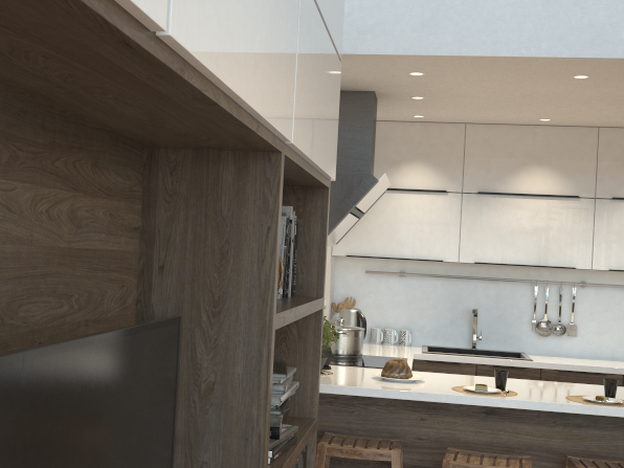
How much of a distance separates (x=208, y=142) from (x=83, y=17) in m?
1.02

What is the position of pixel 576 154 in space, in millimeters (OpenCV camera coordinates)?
(1747, -527, 6267)

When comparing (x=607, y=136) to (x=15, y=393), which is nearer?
(x=15, y=393)

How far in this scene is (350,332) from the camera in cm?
545

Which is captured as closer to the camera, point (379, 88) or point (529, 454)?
point (529, 454)

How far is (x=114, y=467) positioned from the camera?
155cm

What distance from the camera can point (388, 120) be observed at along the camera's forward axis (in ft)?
21.1

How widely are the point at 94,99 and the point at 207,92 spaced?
0.20 m

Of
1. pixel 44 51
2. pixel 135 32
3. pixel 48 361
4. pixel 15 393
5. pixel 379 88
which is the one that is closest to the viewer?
pixel 135 32

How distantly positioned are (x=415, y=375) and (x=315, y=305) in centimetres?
206

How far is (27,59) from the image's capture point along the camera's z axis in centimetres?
112

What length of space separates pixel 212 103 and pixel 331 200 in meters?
3.78

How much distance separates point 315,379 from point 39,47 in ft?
6.90

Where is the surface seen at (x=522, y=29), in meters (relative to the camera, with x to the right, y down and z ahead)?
(0.95, -0.93, 4.28)

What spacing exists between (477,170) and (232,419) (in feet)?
15.0

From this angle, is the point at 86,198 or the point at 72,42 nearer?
the point at 72,42

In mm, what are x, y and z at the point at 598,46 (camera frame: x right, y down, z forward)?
(1277, -838, 4237)

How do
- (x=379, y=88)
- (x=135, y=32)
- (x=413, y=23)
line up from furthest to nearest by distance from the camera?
1. (x=379, y=88)
2. (x=413, y=23)
3. (x=135, y=32)

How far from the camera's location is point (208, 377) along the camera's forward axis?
80.4 inches

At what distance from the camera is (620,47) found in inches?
166

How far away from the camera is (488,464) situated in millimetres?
4045

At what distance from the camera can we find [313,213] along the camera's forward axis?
119 inches

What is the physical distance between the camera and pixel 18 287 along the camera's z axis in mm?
1454
